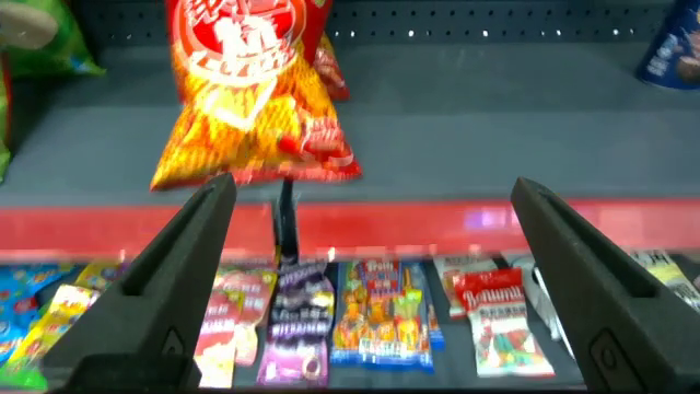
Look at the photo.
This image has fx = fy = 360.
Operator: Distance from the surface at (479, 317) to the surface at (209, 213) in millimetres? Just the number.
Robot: 487
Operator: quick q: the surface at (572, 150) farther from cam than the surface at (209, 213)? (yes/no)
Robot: yes
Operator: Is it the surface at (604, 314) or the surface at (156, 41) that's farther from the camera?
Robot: surface at (156, 41)
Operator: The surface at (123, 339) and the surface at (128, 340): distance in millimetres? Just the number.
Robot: 1
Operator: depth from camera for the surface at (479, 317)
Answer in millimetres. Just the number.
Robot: 506
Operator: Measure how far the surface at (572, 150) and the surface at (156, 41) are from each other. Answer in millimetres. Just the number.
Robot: 415
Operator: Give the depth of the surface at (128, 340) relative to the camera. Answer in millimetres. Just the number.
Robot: 65
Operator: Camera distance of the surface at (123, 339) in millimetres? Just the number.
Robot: 66
